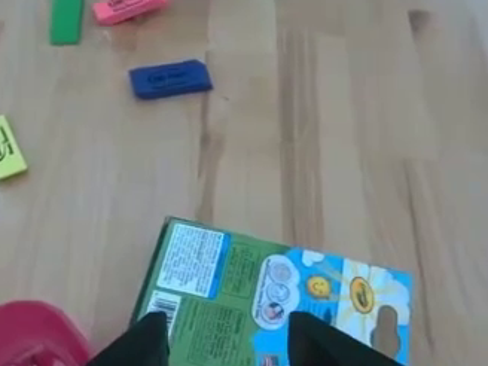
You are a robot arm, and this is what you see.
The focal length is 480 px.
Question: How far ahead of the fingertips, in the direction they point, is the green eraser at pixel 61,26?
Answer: About 25.8 centimetres.

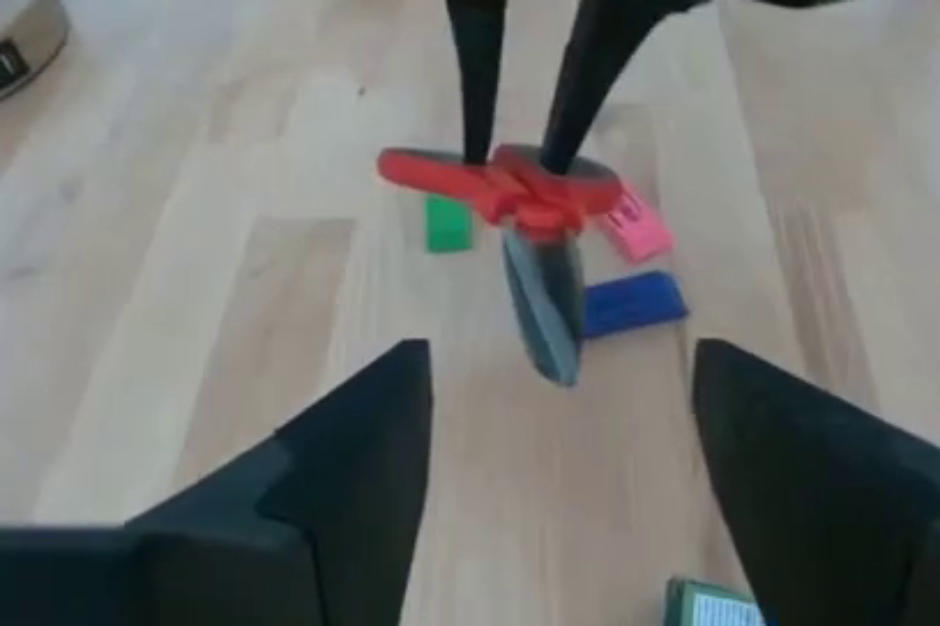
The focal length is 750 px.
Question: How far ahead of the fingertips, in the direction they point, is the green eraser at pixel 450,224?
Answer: About 22.1 centimetres.

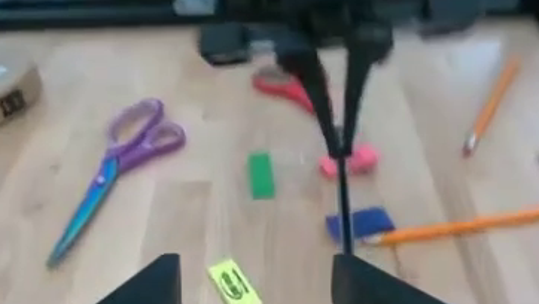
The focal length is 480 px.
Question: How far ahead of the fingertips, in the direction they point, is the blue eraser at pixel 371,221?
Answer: About 24.4 centimetres.

